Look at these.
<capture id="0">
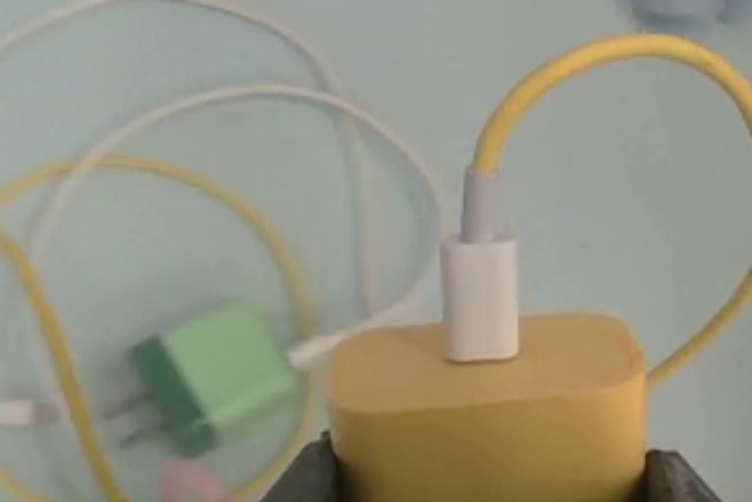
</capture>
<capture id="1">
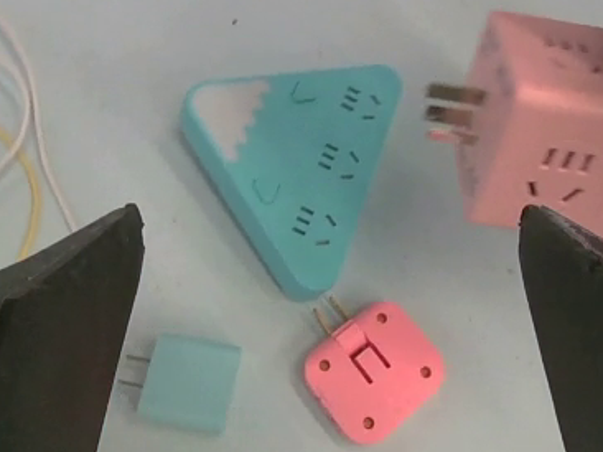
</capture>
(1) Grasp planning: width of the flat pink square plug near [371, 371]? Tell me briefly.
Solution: Roughly 6.6 cm.
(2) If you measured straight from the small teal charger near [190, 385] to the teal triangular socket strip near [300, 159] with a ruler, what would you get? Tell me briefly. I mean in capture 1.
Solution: Close to 13.1 cm.
